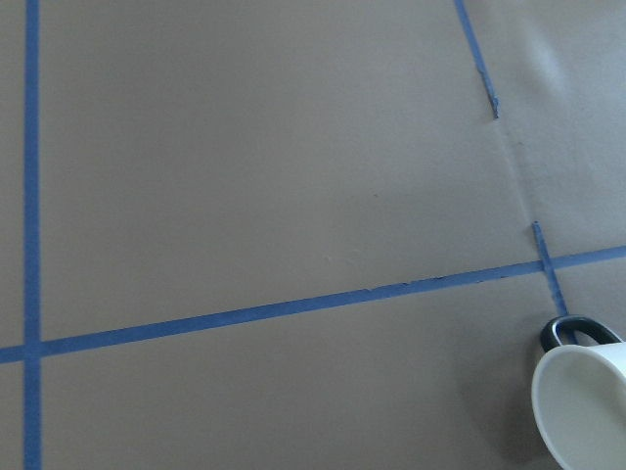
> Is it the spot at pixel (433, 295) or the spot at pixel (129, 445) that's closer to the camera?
the spot at pixel (129, 445)
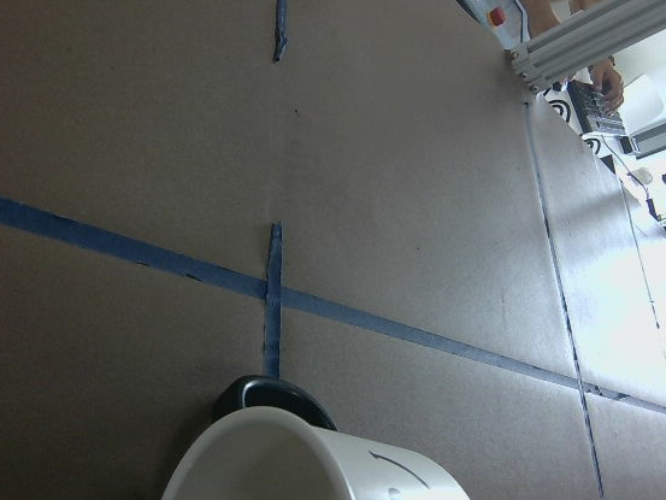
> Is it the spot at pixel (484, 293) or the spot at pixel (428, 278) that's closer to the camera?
the spot at pixel (428, 278)
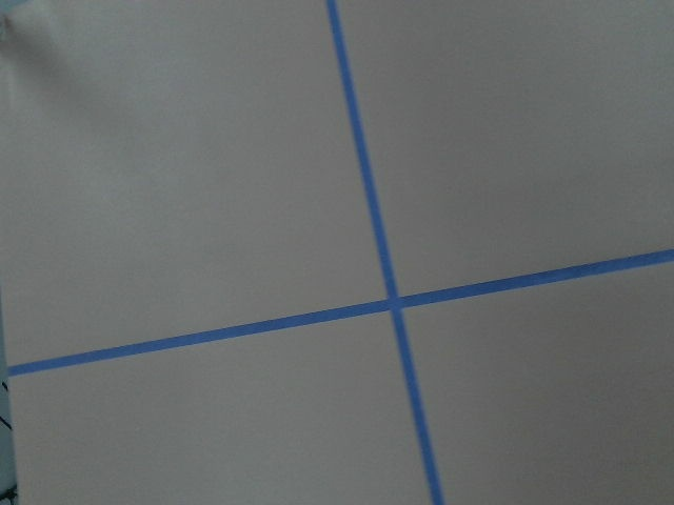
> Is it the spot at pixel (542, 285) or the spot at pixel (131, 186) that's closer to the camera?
the spot at pixel (542, 285)
